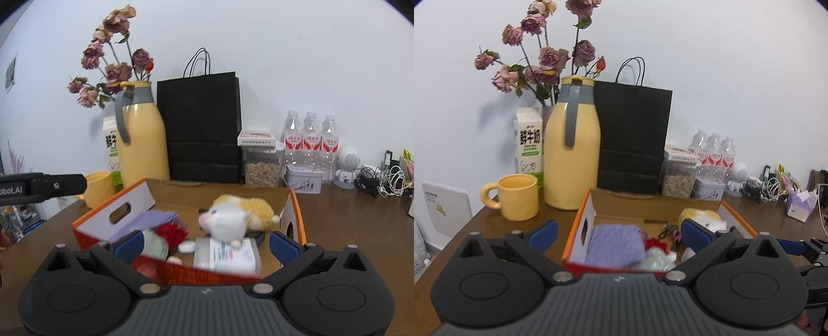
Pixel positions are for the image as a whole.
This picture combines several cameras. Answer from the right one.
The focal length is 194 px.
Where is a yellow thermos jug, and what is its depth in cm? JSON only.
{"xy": [571, 154], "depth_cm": 41.1}
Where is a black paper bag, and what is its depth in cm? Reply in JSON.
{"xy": [633, 136], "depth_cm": 55.7}
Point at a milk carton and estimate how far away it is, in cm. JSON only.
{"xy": [529, 144], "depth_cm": 48.7}
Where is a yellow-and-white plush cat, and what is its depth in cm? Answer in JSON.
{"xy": [703, 217], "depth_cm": 32.6}
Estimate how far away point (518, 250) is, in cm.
7.2
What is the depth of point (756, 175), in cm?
74.0
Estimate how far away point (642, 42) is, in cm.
56.0
